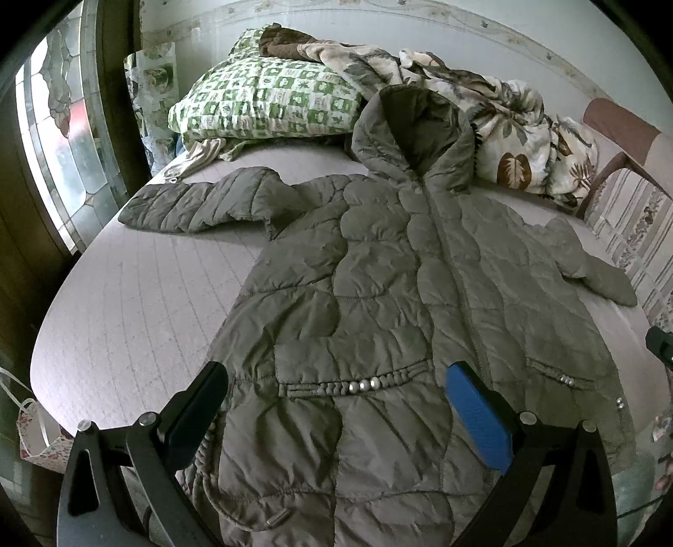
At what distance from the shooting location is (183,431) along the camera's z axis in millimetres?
63

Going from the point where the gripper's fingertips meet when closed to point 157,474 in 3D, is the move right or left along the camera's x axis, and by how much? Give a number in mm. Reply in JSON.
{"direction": "left", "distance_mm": 45}

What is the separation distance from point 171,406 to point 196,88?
798 millimetres

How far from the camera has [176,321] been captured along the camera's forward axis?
0.852 ft

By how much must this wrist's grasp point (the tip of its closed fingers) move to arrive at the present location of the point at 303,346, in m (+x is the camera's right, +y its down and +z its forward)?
(-0.027, 0.017, 0.087)

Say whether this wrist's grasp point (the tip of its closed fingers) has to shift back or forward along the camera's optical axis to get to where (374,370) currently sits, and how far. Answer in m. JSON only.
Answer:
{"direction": "forward", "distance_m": 0.080}

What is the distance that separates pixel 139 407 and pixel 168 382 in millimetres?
48

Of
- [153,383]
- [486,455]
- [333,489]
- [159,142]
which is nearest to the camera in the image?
[486,455]

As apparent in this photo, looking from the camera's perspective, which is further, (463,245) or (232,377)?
(463,245)

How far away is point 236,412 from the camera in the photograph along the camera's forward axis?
0.172 m

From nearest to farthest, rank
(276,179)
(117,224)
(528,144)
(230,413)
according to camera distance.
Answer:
(230,413) < (276,179) < (117,224) < (528,144)

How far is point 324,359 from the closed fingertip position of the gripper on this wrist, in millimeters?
85

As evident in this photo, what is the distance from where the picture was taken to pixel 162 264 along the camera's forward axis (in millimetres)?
319

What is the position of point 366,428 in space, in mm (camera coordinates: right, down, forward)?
(25, 110, 179)

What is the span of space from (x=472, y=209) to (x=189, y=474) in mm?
550

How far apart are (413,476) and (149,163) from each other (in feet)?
3.659

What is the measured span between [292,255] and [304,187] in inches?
7.97

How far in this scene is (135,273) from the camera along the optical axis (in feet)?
1.003

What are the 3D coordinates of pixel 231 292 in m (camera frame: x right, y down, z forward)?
(-0.125, 0.006, 0.294)

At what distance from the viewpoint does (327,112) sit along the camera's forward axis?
47.6 centimetres

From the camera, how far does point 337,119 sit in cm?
48.7

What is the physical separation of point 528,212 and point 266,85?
72.6 centimetres

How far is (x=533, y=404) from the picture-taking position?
0.179 m

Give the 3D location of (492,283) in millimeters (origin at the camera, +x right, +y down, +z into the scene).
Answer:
(211, -5, 299)

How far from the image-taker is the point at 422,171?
0.490 metres

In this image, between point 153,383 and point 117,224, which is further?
point 117,224
